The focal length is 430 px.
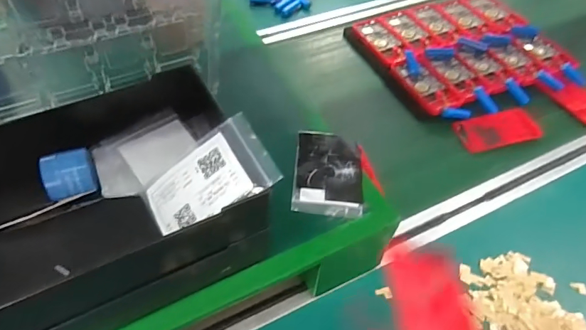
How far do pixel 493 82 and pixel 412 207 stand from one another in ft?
0.936

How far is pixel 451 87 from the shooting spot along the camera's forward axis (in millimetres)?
686

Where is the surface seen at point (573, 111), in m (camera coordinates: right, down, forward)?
(0.447, -0.086, 0.683)

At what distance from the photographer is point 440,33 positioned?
0.778 m

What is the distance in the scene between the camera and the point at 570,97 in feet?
2.288

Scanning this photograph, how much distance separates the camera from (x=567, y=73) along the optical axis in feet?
2.354

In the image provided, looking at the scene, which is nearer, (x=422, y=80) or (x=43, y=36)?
(x=43, y=36)

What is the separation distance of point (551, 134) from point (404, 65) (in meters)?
0.246

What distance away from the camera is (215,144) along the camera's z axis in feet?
1.102

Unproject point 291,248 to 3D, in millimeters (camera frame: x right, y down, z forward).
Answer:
(-2, 78, 400)

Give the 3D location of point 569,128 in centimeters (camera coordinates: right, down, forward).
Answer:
(42.2, -5.6, 65.5)

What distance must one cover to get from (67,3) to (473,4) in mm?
778

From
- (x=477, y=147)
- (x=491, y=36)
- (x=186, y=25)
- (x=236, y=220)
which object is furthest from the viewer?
(x=491, y=36)

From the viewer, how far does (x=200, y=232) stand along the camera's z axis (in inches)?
17.91

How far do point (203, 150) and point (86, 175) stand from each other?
0.096 meters

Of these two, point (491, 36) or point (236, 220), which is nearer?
point (236, 220)

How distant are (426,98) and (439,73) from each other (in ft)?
0.233

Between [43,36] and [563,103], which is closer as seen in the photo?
[43,36]

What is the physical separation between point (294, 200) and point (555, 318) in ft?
1.063

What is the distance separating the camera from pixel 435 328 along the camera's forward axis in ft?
1.045

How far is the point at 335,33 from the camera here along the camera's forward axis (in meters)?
0.783

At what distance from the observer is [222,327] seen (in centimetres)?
45.6

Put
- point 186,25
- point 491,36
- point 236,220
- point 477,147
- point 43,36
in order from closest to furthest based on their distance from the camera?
point 43,36 → point 186,25 → point 236,220 → point 477,147 → point 491,36
